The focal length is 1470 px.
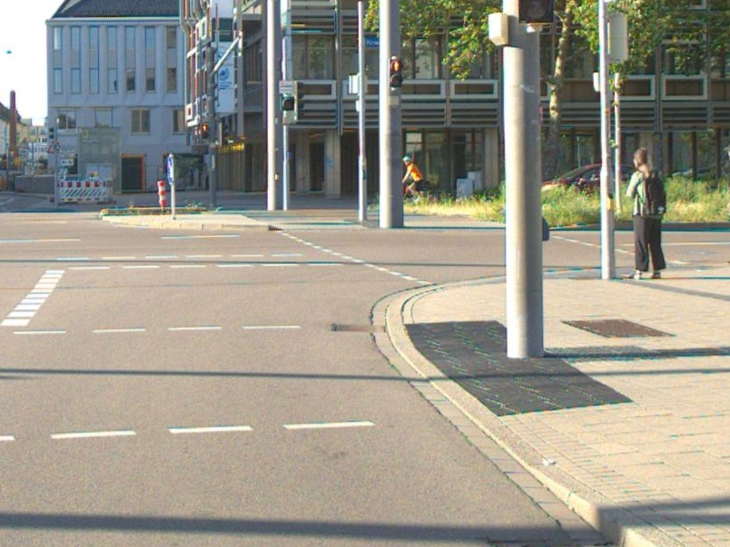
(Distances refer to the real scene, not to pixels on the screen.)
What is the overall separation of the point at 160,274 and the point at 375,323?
605 cm

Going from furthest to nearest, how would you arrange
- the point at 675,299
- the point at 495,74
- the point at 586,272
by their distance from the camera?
the point at 495,74 > the point at 586,272 > the point at 675,299

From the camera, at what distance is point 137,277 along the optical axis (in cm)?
1882

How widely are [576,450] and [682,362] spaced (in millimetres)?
3141

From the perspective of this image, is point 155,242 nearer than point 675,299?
No

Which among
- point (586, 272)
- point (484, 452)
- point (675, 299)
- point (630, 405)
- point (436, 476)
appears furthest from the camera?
point (586, 272)

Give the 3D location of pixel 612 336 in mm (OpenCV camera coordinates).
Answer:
(2079, 504, 12757)

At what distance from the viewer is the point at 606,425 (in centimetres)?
863

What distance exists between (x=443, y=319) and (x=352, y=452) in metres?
6.36

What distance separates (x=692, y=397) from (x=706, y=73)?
62518 millimetres

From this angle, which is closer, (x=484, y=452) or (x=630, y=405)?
(x=484, y=452)

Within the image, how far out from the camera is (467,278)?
62.9 feet

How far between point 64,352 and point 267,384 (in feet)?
7.22

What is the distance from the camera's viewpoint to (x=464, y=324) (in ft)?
45.1

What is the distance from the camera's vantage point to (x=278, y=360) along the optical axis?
11259mm

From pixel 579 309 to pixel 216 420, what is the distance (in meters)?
7.02

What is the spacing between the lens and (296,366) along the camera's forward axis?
433 inches

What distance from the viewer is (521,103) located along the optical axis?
6776 cm

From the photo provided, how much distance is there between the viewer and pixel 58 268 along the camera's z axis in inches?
785

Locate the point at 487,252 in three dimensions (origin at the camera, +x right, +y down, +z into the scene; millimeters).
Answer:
(1958, -335, 24010)

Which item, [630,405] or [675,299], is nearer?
[630,405]

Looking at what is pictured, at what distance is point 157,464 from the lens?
747 cm

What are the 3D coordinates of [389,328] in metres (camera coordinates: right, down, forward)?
(0.22, 0.48, 13.58)
